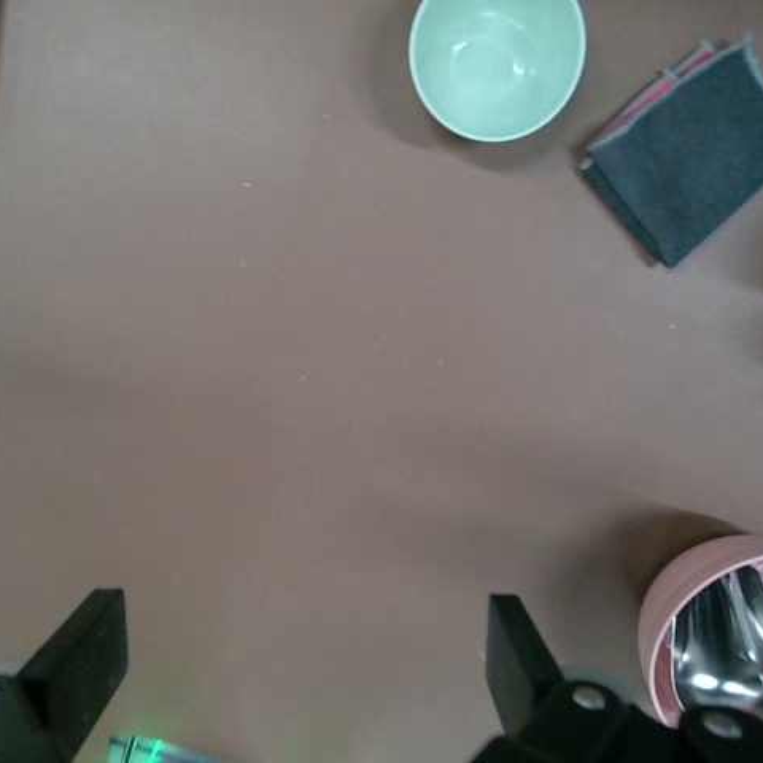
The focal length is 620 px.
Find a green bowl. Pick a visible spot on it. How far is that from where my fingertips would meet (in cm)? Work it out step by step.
Where the fingertips would meet: at (311, 608), depth ≈ 16.4 cm
Green bowl: at (498, 64), depth ≈ 45.9 cm
Forward = object depth - fingertip depth = 45.9 - 16.4 = 29.5 cm
Right of the fingertips ≈ 12.1 cm
Down from the fingertips ≈ -30.0 cm
Straight-line distance = sqrt(forward^2 + right^2 + down^2) = sqrt(29.5^2 + 12.1^2 + (-30.0)^2) = 43.8 cm
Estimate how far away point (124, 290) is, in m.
0.51
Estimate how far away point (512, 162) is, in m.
0.48
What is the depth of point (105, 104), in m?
0.48
